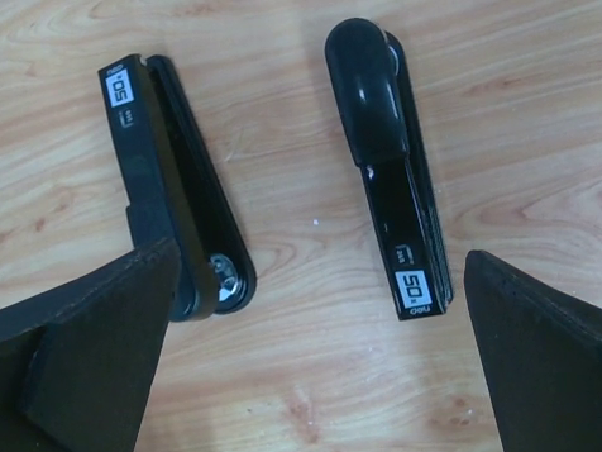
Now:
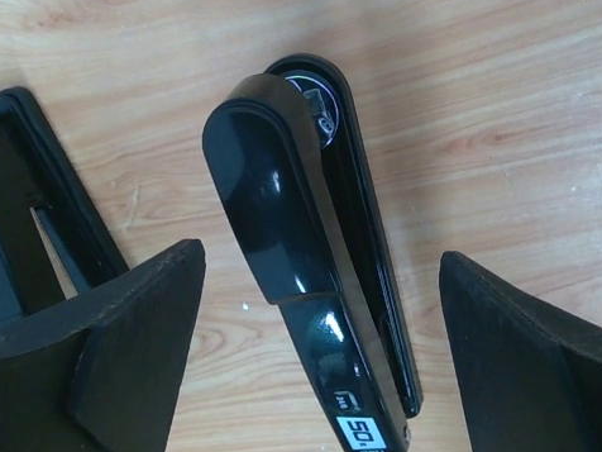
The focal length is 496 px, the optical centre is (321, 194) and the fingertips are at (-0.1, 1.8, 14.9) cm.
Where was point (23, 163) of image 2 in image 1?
[161, 105]
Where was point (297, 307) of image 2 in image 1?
[375, 170]
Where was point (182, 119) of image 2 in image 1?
[282, 76]
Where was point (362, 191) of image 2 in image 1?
[412, 120]
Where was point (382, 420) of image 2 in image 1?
[431, 274]
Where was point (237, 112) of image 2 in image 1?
[353, 25]
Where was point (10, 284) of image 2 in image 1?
[160, 170]
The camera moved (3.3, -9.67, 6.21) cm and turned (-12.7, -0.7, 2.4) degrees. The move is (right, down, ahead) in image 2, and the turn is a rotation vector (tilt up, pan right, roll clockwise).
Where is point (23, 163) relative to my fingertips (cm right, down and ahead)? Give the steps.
Same point in image 1: (161, 105)
Lens distortion: small
Corrected for the turn = (161, 105) rotated by (12.7, 0.7, -2.4) degrees = (151, -7)
Shift in y = -7 - 163 = -170 px
Pixels from centre = -7 - 194 = -201 px
Depth = (focal length * move down - pixels from centre * move ahead) / shift = (496 * (-9.67) - (-201) * 6.21) / (-170) = (-4796.32 - (-1248.21)) / (-170) = -3548.11 / (-170) = 20.9 cm
Right of the camera = (x - centre x) * depth / focal length = (23 - 321) * 20.9 / 496 = -12.6 cm
Down from the camera = (y - centre y) * depth / focal length = (163 - 194) * 20.9 / 496 = -1.3 cm
Offset = (right, down, depth) - fingertips = (-12.6, -1.3, 20.9) - (-0.1, 1.8, 14.9) = (-12.5, -3.1, 6.0) cm
Between the fingers? no
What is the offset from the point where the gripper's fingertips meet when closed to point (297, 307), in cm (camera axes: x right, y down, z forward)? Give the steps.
Same point in image 1: (375, 170)
Lens distortion: small
Corrected for the turn = (375, 170) rotated by (12.7, 0.7, -2.4) degrees = (380, 54)
Shift in y = 54 - 307 = -253 px
Pixels from centre = 54 - 194 = -140 px
Depth = (focal length * move down - pixels from centre * move ahead) / shift = (496 * (-9.67) - (-140) * 6.21) / (-253) = (-4796.32 - (-869.4)) / (-253) = -3926.92 / (-253) = 15.5 cm
Right of the camera = (x - centre x) * depth / focal length = (297 - 321) * 15.5 / 496 = -0.8 cm
Down from the camera = (y - centre y) * depth / focal length = (307 - 194) * 15.5 / 496 = 3.5 cm
Offset = (right, down, depth) - fingertips = (-0.8, 3.5, 15.5) - (-0.1, 1.8, 14.9) = (-0.7, 1.7, 0.6) cm
Between the fingers? maybe
